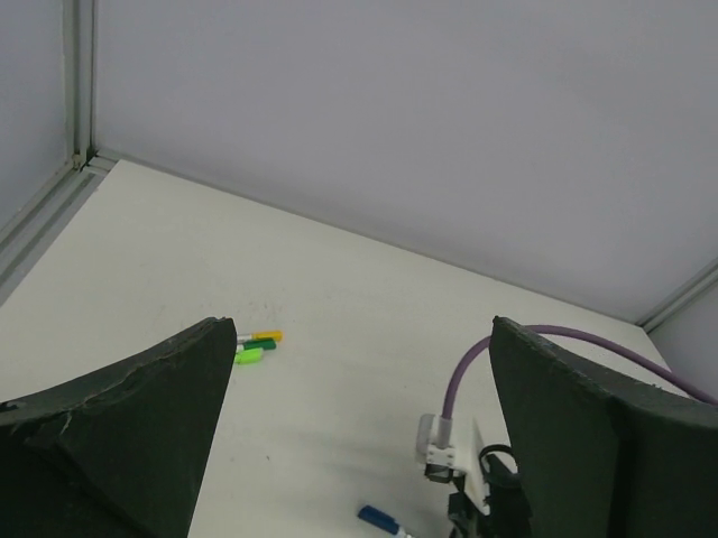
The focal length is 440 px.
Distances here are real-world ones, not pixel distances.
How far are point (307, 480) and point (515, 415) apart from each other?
0.371 m

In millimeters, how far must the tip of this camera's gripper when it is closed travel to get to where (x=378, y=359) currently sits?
456

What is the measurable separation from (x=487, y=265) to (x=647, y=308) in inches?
16.31

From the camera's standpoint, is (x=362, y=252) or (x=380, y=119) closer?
(x=380, y=119)

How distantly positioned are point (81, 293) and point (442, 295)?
1.739 feet

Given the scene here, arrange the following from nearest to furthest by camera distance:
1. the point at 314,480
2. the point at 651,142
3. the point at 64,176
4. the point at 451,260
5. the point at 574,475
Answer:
the point at 574,475 < the point at 314,480 < the point at 64,176 < the point at 651,142 < the point at 451,260

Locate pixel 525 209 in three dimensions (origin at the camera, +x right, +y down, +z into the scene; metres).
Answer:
(0.301, -0.117, 0.797)

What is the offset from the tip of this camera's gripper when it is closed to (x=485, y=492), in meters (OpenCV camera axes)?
(0.103, 0.163, 0.211)

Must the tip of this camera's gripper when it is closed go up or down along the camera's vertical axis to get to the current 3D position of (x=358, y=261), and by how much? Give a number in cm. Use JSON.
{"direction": "up", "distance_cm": 3.8}

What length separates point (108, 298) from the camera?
49.6 cm

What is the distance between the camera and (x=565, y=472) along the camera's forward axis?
0.302 ft

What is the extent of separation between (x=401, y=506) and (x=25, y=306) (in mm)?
444

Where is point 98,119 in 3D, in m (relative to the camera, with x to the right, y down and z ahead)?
(-0.403, -0.238, 0.670)

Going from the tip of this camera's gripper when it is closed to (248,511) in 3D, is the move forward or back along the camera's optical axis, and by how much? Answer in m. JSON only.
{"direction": "forward", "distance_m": 0.248}

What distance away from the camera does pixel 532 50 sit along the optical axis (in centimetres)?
62.0

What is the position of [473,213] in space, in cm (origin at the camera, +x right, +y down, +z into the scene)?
(20.8, -10.9, 79.9)

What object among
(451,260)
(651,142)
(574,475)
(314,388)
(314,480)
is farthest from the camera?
(451,260)

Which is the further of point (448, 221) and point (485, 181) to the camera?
point (448, 221)

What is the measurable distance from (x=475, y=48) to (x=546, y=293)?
0.528 m

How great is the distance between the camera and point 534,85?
0.652m

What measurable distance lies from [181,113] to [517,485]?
0.659 m

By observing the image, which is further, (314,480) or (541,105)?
(541,105)

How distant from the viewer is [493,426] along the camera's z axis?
59.1cm

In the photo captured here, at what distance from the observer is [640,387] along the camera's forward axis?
0.287 ft

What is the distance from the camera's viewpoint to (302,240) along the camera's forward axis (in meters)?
0.713

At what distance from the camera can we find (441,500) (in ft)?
1.583

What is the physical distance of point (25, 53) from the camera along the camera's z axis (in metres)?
0.495
